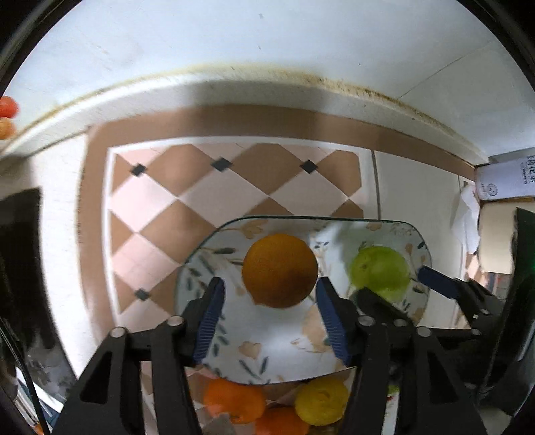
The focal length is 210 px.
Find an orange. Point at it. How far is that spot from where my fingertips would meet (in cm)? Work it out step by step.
Where the fingertips would meet: at (268, 280), depth ≈ 13.1 cm
Orange: at (279, 272), depth ≈ 12.6 cm
Forward = object depth − fingertip depth = 12.6 − 13.1 = -0.5 cm
Right of the fingertips ≈ 0.7 cm
Down from the fingertips ≈ -0.6 cm
Total distance = √(forward² + right² + down²) = √((-0.5)² + 0.7² + (-0.6)²) = 1.0 cm
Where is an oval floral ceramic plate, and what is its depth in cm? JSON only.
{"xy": [259, 343], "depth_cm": 17.3}
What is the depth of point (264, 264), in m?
0.127
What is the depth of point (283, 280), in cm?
12.7
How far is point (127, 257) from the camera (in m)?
0.160
